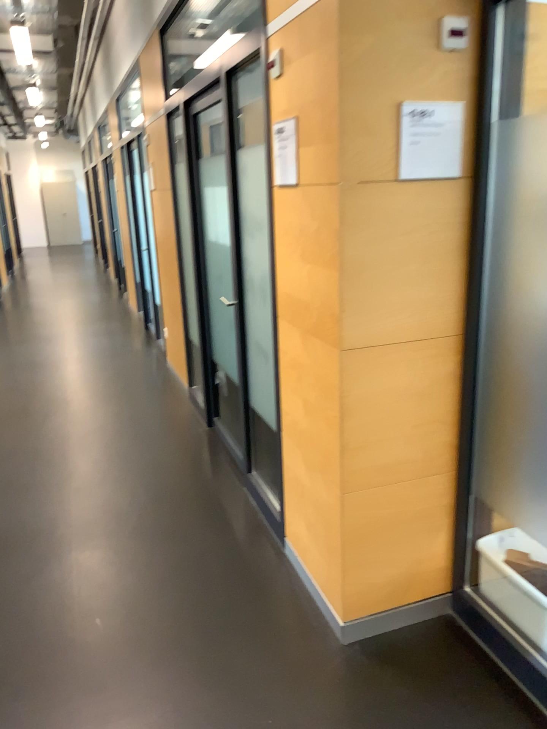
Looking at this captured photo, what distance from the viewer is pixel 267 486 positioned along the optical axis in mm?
3111

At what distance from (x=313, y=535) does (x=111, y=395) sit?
2.75m

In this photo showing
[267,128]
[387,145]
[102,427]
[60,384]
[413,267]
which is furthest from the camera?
[60,384]

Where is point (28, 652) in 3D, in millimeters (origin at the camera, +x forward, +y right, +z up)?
(2139, -862, -1045)

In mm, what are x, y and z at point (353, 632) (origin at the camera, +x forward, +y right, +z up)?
(2172, 291, -990)

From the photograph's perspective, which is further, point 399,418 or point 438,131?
point 399,418

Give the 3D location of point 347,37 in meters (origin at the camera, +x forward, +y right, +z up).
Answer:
(1.65, 0.21, 0.87)

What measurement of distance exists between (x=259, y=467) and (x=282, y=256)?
1339 millimetres

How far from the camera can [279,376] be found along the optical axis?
8.34 ft

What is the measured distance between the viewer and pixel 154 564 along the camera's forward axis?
2.62 metres

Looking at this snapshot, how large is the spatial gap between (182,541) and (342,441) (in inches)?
45.1

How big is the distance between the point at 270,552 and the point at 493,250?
62.2 inches

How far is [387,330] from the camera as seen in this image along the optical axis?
189 cm

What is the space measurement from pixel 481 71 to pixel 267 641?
1990 millimetres

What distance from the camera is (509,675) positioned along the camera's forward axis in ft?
6.38

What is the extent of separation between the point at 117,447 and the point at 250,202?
1847mm

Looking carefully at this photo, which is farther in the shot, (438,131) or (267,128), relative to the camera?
(267,128)

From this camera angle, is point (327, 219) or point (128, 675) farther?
point (128, 675)

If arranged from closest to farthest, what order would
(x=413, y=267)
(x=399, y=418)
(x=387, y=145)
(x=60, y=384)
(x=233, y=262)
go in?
(x=387, y=145)
(x=413, y=267)
(x=399, y=418)
(x=233, y=262)
(x=60, y=384)

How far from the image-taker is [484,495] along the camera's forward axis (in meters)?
2.24

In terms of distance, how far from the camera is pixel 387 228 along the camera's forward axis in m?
1.80

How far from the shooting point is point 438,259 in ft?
6.18

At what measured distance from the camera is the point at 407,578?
7.16 ft
